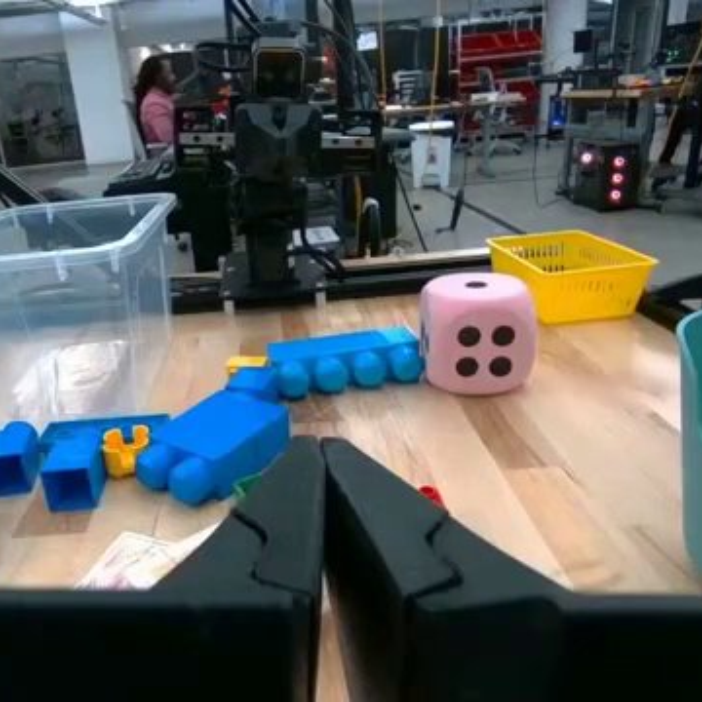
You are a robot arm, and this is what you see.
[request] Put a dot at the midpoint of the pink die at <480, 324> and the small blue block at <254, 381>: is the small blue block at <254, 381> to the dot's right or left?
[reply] left
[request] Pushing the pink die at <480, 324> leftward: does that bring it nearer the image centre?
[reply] yes
